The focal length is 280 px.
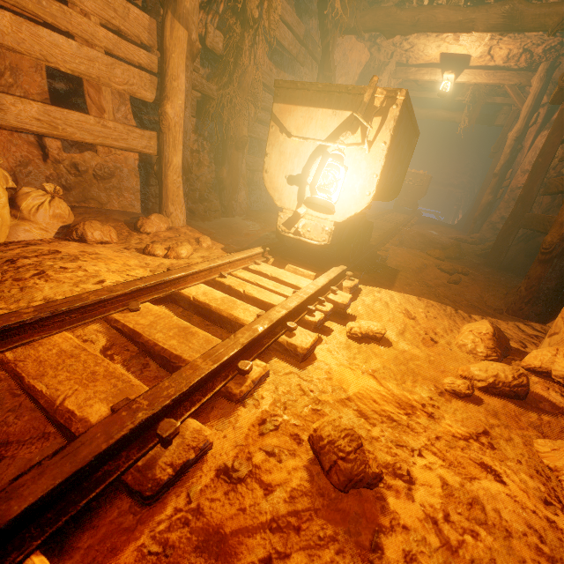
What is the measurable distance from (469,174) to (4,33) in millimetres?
19611

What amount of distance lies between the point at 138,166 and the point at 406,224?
20.5ft

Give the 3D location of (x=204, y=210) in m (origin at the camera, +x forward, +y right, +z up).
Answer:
(4.39, -1.20, 1.12)

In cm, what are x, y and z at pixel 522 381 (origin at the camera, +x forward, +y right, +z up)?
(154, 131, -54)

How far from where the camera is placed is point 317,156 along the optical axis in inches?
87.8

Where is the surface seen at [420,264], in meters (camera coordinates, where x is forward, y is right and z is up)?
(4.04, 1.99, 0.25)

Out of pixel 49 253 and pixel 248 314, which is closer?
pixel 248 314

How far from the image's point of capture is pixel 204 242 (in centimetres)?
321

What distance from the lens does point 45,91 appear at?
2.80 metres

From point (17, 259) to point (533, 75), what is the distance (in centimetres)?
1091

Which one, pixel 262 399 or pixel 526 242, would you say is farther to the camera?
pixel 526 242

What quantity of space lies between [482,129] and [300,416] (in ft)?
56.8

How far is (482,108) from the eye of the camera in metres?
11.1

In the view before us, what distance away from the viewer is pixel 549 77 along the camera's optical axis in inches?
267

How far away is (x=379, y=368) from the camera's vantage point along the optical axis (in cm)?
166

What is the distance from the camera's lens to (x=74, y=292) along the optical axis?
5.07ft

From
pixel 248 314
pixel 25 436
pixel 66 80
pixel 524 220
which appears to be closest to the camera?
pixel 25 436

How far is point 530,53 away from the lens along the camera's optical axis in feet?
21.7

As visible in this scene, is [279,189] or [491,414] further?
[279,189]

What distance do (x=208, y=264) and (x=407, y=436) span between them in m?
1.54

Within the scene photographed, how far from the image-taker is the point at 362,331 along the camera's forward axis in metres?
1.93

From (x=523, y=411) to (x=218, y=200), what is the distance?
13.9ft

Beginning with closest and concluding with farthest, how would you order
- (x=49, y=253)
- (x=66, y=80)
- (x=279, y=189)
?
(x=49, y=253) < (x=279, y=189) < (x=66, y=80)
